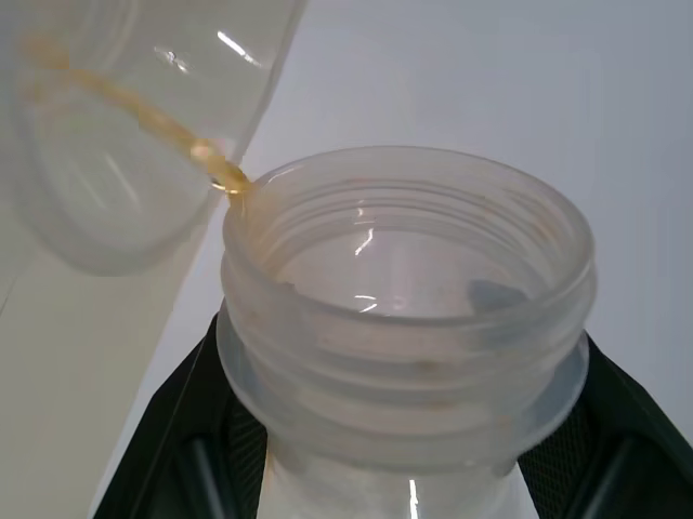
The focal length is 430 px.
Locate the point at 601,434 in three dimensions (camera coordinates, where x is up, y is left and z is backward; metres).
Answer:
(-0.026, -0.038, -0.062)

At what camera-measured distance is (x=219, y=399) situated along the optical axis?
6.3 centimetres

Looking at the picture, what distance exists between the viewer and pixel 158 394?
0.065 metres

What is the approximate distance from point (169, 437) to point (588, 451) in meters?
0.061

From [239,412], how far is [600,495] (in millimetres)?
55

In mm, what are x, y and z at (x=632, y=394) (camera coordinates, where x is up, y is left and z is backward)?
(-21, -46, -66)

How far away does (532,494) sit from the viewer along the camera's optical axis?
2.93 inches

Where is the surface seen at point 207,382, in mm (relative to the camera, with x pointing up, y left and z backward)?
(-19, 20, -65)

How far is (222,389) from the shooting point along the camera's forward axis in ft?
0.210

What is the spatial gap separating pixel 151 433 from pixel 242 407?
0.043ft

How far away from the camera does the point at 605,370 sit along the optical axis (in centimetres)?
7.0

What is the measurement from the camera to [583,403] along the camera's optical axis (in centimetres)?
6.6

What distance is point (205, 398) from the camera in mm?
63

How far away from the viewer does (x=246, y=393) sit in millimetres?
67

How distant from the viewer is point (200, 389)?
6.4cm
